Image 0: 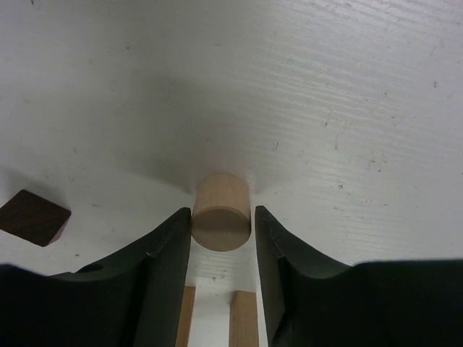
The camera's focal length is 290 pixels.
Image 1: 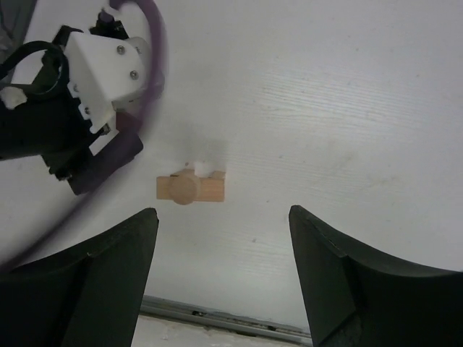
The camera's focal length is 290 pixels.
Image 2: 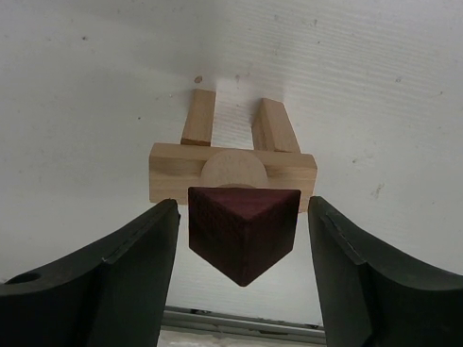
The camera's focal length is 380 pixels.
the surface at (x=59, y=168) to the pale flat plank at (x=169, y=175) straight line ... 13.6 centimeters
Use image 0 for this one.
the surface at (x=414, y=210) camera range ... 16.5 centimeters
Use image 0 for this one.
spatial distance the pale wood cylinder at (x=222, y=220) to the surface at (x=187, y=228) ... 1.7 centimeters
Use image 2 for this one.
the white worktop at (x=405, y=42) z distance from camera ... 22.1 centimeters
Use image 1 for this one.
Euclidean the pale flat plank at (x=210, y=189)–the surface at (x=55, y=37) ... 19.7 centimeters
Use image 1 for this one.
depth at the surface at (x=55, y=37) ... 24.0 centimeters
